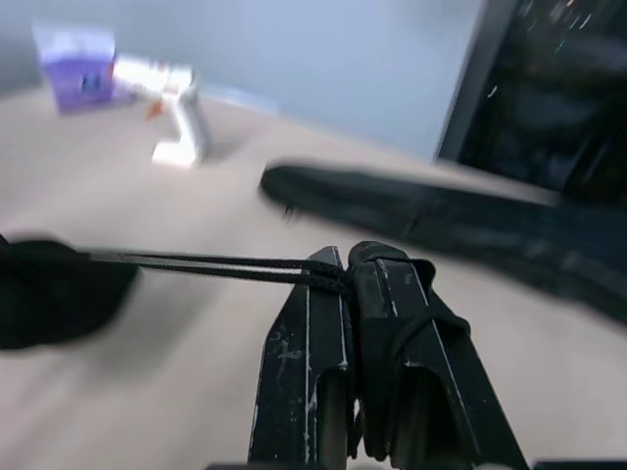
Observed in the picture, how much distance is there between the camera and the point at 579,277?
0.38 metres

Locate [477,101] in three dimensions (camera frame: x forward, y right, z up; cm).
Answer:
(76.2, 33.4, 26.6)

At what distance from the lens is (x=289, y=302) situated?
7.1 cm

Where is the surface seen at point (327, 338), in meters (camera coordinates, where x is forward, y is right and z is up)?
(0.063, 0.003, -0.017)

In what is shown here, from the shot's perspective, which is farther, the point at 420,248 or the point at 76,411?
the point at 420,248

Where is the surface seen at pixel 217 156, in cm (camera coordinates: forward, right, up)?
(53.8, -12.8, 11.0)

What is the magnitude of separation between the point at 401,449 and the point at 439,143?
0.81 m

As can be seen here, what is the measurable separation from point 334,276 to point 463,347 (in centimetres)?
2.6

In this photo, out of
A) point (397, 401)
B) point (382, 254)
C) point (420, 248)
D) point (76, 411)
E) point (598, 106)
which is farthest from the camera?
point (598, 106)

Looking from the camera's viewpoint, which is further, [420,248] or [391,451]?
[420,248]

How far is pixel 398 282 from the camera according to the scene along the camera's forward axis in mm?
73

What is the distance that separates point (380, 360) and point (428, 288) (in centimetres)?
1.8

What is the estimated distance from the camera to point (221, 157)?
1.771 ft

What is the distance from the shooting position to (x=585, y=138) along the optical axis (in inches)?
33.46

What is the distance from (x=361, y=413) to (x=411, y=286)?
0.02 metres

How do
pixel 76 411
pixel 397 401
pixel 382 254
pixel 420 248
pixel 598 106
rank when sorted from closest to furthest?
1. pixel 397 401
2. pixel 382 254
3. pixel 76 411
4. pixel 420 248
5. pixel 598 106

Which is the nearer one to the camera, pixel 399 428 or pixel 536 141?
pixel 399 428

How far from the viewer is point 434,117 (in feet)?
2.59

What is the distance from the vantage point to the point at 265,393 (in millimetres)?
57

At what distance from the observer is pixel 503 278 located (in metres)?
0.41

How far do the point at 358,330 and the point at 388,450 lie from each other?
2.1 cm

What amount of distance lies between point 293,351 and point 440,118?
0.82 meters

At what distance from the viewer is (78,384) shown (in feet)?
0.88
